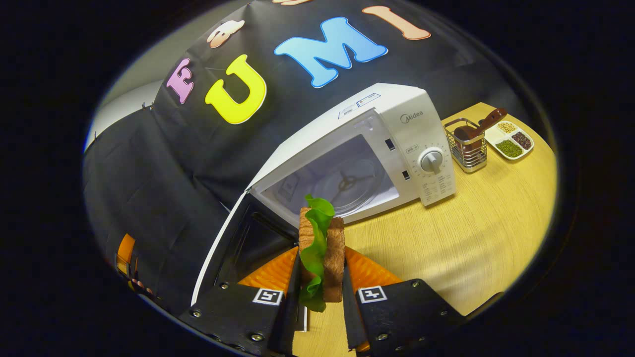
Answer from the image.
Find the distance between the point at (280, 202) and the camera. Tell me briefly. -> Maybe 36.7 centimeters.
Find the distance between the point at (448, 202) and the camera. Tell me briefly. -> Maybe 24.5 centimeters.
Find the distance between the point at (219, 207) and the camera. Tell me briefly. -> Maybe 90.7 centimeters.
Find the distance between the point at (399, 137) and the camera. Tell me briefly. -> Maybe 18.9 centimeters.
